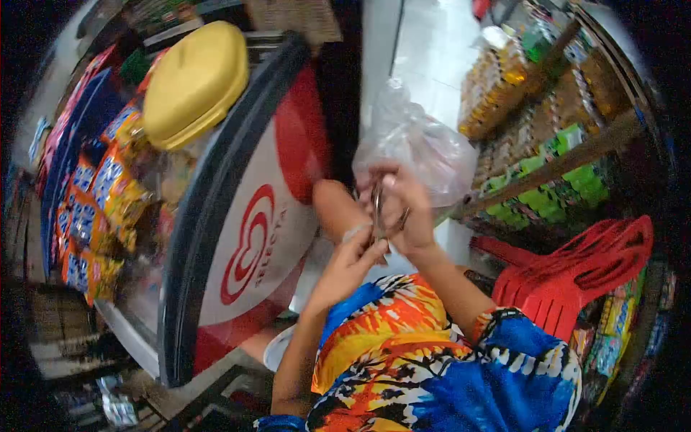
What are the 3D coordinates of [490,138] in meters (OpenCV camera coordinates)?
(0.740, -0.412, 0.899)

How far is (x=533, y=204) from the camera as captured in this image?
1.713 ft

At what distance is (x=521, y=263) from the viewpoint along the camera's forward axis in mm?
565

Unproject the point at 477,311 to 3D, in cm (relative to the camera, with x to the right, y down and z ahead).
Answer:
(20.7, 14.4, 27.8)

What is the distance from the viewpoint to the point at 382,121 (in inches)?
18.17

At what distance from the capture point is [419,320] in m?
0.345

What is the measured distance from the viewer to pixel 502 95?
679 millimetres

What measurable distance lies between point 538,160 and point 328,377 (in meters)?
0.791

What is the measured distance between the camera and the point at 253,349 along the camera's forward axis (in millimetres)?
675

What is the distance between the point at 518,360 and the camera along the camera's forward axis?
11.9 centimetres

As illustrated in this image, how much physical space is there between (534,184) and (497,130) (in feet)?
1.695

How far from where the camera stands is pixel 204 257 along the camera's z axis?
24.9cm

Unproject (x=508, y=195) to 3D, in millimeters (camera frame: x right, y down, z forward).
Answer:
(566, -80, 611)

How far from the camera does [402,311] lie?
0.360m
